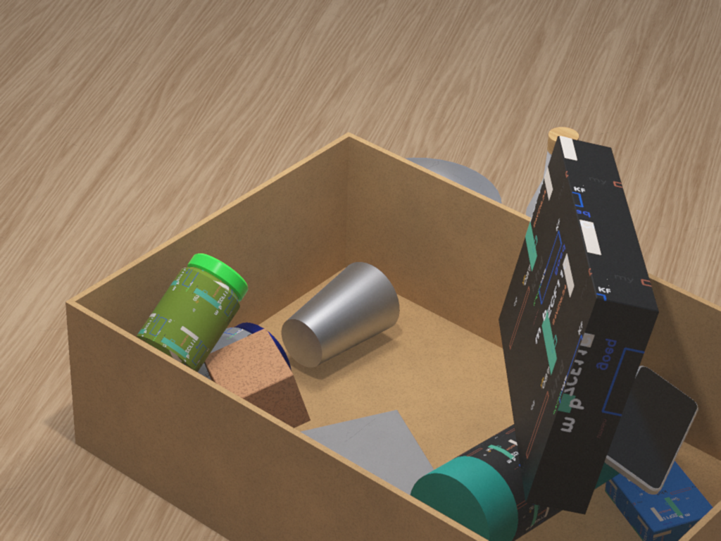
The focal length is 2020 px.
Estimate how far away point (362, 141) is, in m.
2.090
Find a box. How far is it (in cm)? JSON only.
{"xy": [661, 507], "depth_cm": 185.7}
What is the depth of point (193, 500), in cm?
185.6
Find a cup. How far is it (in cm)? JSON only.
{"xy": [341, 315], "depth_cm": 201.9}
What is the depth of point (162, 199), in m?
2.297
